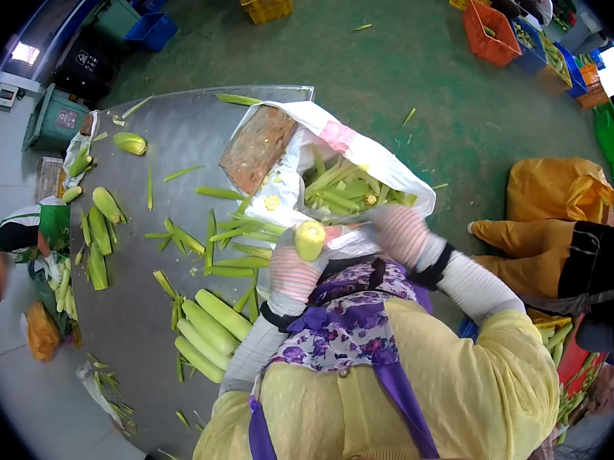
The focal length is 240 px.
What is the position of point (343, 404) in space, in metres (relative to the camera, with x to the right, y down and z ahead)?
(0.036, 0.177, 0.188)

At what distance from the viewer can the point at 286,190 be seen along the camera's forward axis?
0.59 metres

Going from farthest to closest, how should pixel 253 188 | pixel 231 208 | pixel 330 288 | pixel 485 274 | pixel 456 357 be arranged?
pixel 231 208 > pixel 253 188 > pixel 330 288 > pixel 485 274 > pixel 456 357

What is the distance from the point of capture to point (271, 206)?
0.59 metres

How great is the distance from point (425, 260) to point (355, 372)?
0.736 feet

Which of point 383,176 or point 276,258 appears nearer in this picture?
point 276,258

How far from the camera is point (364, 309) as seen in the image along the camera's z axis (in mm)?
308

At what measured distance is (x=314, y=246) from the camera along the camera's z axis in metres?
0.39

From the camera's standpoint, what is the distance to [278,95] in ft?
1.91

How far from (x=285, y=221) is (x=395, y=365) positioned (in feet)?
1.45

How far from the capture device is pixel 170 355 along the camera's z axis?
2.174 feet

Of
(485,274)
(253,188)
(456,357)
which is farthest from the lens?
(253,188)

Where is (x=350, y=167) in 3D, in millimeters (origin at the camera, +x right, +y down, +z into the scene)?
(144, -206, 746)

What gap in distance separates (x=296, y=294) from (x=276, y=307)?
1.59 inches

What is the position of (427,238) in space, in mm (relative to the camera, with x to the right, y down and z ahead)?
(205, 14, 361)

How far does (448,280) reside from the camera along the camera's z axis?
0.34 meters

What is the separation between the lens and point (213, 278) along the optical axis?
0.64 m

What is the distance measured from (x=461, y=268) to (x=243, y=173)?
0.52 m

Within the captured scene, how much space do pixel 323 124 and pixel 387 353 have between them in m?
0.51

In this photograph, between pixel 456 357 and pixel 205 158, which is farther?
pixel 205 158

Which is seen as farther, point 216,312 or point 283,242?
point 216,312

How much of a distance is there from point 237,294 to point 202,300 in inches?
4.14

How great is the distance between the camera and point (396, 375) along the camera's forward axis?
19.2cm
